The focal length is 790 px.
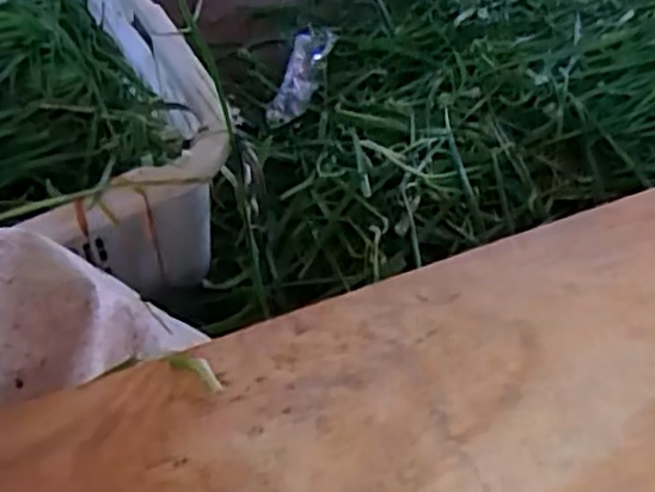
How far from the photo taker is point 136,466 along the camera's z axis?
35.8 cm

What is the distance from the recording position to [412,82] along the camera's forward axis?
3.553ft

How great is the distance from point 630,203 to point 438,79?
2.129 feet

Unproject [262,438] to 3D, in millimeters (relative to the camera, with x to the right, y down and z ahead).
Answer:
(-30, 87, 368)

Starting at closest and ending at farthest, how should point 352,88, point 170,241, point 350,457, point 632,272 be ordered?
1. point 350,457
2. point 632,272
3. point 170,241
4. point 352,88

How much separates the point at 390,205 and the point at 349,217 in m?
0.049

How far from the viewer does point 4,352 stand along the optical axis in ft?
1.443

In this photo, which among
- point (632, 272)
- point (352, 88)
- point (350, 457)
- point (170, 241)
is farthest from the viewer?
point (352, 88)

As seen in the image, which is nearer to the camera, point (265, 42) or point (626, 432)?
point (626, 432)

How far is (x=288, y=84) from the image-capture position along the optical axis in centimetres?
111.5

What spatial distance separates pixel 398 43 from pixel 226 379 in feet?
3.073

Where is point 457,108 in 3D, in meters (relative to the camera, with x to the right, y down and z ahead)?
(0.165, -0.176, 1.000)

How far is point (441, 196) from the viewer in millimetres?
854

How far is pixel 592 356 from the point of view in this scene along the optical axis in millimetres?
399

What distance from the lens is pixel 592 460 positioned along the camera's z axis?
1.214 feet

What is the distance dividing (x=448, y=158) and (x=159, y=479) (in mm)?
617

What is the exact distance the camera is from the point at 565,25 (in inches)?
45.82

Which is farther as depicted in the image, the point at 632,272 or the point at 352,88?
the point at 352,88

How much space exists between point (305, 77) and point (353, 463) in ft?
2.952

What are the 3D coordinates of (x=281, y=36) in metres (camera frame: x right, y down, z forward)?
(-0.072, -0.326, 1.212)

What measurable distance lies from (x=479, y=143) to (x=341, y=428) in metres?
0.615

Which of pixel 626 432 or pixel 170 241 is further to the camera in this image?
pixel 170 241

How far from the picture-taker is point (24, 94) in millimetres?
816
